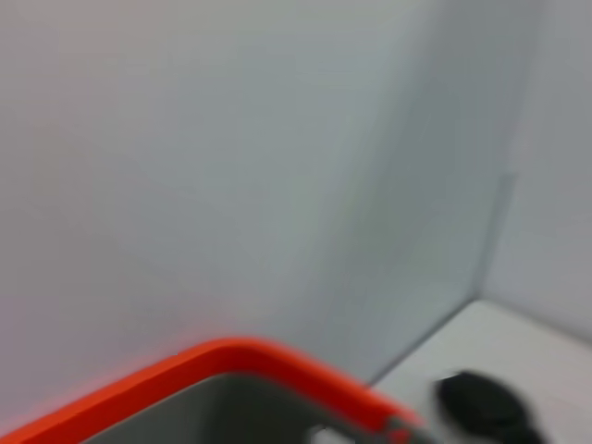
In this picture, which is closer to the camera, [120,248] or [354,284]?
[120,248]

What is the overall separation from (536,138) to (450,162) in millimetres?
182

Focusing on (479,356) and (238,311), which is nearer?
(238,311)

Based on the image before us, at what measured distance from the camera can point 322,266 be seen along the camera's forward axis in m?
0.488

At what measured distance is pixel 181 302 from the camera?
357mm

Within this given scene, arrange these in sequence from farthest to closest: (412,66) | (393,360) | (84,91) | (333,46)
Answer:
(393,360), (412,66), (333,46), (84,91)

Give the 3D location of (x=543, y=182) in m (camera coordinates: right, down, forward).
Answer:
(0.339, -0.057, 0.760)

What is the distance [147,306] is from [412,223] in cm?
35.7

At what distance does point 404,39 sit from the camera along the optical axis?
47.4 centimetres

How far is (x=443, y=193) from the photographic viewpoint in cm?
65.8

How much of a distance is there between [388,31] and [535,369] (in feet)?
1.670

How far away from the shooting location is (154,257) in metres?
0.326

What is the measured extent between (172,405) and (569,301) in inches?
24.78

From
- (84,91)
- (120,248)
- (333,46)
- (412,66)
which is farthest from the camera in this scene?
(412,66)

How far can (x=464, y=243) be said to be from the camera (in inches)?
30.48

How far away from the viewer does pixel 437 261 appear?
710 millimetres

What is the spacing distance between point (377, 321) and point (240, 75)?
0.367m

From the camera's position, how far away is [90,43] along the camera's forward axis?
25.5 centimetres

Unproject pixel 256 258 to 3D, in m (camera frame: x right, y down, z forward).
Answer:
(-0.024, 0.024, 0.405)

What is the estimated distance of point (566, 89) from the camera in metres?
0.712

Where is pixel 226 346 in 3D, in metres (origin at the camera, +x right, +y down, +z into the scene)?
(-0.043, 0.081, 0.379)

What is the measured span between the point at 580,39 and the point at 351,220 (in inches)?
16.17

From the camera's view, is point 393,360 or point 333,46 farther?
point 393,360
